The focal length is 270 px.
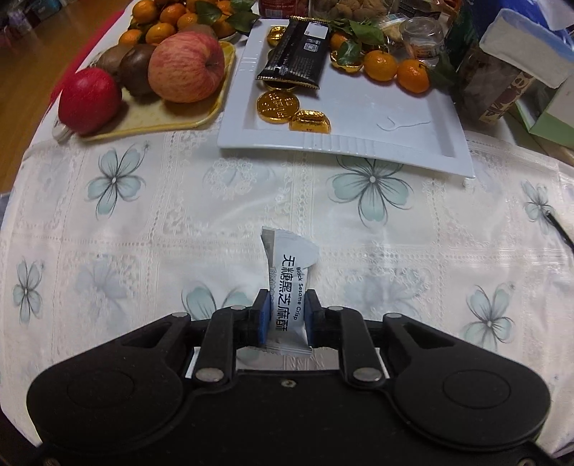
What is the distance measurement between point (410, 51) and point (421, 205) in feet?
0.638

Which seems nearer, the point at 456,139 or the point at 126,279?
the point at 126,279

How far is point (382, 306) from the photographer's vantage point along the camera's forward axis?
20.3cm

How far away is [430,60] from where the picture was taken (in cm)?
23.5

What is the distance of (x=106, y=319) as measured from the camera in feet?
0.636

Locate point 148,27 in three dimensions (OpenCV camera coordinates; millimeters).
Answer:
(-206, -301, 261)

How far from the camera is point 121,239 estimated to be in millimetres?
214

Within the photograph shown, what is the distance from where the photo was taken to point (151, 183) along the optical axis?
0.751ft

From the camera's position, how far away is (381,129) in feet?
0.806

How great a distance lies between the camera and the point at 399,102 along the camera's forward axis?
258mm

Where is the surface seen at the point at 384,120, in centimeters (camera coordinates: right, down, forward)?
(9.8, -11.8, 25.0)

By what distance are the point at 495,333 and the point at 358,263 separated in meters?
0.168

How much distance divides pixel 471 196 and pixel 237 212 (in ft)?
0.771

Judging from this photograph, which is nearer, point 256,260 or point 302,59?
point 256,260

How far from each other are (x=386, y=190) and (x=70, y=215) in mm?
326

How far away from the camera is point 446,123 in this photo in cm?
23.7

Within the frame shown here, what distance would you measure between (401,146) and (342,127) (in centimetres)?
6.1

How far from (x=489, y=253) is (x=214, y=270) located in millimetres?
263

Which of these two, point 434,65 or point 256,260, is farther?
point 434,65

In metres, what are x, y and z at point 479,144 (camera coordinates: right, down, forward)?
(0.223, -0.106, 0.245)

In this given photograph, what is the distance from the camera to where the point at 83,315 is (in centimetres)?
19.3
